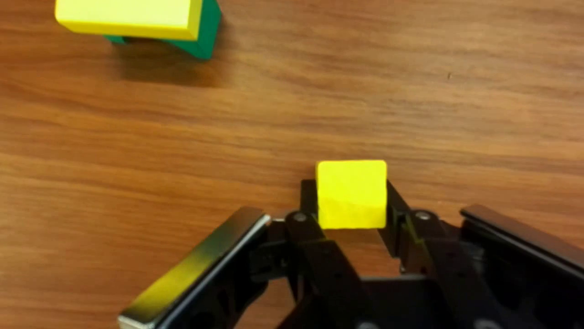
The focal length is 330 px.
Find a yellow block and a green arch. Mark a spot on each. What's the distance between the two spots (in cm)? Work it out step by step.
Yellow block: pixel (123, 14), depth: about 15.3 cm
Green arch: pixel (209, 36), depth: about 19.0 cm
Offset in the image plane: about 3.0 cm
Depth offset = 19.0 - 15.3 = 3.7 cm
Distance = sqrt(offset in the image plane^2 + depth offset^2) = sqrt(3.0^2 + 3.7^2) = 4.8 cm
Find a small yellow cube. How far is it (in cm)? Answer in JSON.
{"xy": [351, 194], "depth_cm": 15.2}
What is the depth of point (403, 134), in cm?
19.1
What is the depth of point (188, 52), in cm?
20.1
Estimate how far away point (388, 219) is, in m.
0.157
